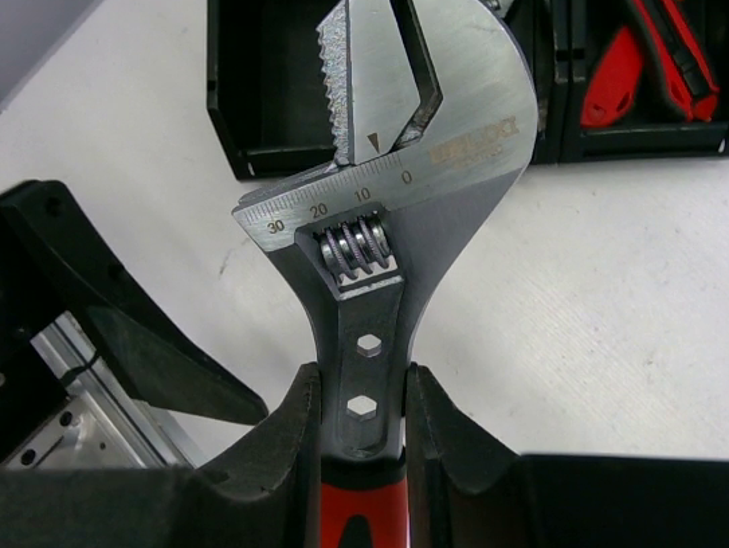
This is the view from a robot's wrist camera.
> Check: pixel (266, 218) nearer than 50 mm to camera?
nope
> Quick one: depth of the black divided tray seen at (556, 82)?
~326 mm
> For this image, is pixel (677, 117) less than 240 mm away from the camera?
nope
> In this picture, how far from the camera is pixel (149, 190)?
~457 mm
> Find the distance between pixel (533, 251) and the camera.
~395 mm
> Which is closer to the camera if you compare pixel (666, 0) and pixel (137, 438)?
pixel (666, 0)
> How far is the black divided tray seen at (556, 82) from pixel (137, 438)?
~417 mm
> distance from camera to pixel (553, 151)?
~361 mm
